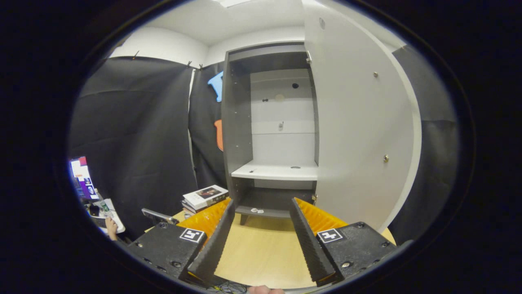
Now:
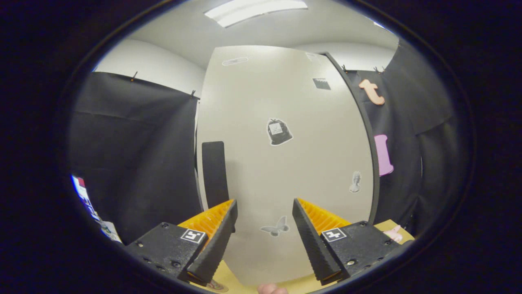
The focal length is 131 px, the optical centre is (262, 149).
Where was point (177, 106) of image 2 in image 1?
[174, 75]
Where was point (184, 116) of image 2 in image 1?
[181, 84]
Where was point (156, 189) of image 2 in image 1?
[153, 151]
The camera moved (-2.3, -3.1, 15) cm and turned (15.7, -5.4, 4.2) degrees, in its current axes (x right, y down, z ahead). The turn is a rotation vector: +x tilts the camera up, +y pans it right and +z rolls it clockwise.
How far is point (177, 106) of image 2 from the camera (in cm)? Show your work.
Same point in image 1: (174, 75)
Lens distortion: too large to triangulate
Estimated depth ≈ 95.4 cm
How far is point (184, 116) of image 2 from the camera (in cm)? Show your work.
Same point in image 1: (181, 84)
Lens distortion: too large to triangulate
Estimated depth ≈ 100.4 cm
